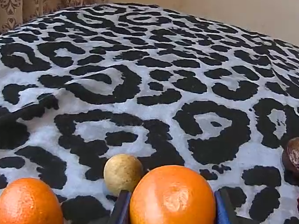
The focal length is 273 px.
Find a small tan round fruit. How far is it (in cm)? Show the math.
Position in the image: (123, 174)
Opposite edges: (103, 179), (142, 167)
Size in pixels = √((142 − 103)² + (179 − 167)²) = 41 px
True size ≈ 2.5 cm
Distance = focal length × true size / size in pixels = 273 × 2.5 / 41 = 16.6 cm
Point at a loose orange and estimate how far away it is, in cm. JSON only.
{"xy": [29, 214], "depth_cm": 11.1}
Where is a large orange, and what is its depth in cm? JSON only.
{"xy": [172, 212], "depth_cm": 9.9}
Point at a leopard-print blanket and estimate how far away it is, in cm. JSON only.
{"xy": [132, 83], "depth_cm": 25.9}
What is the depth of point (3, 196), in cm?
11.4
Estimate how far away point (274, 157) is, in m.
0.224
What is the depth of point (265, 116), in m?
0.264
